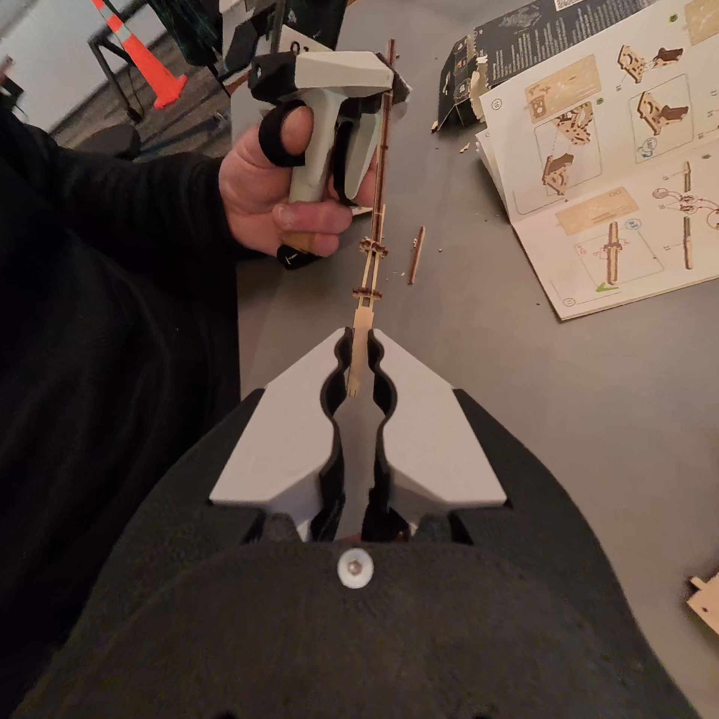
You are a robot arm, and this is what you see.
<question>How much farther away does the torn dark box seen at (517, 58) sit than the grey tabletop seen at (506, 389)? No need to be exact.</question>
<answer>approx. 60 mm</answer>
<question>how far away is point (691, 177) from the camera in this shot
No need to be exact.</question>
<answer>approx. 186 mm</answer>
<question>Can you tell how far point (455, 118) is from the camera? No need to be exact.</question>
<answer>approx. 293 mm</answer>
